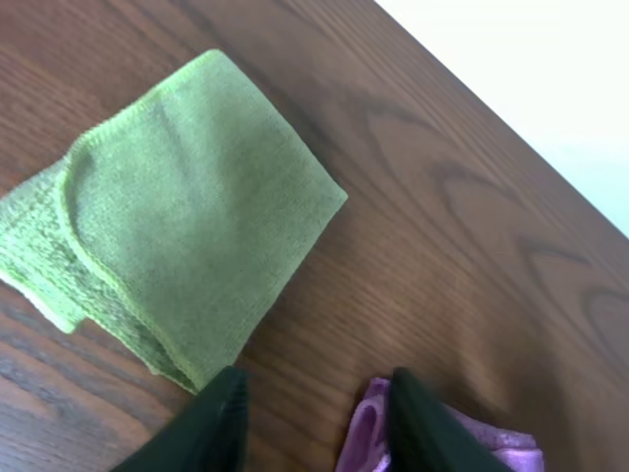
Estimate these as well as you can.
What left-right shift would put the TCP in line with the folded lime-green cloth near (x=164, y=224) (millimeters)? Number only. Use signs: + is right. -66
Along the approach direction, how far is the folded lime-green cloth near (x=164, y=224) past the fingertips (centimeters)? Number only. 10.3
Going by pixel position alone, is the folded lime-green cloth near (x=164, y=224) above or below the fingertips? above
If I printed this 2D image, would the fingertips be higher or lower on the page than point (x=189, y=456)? higher
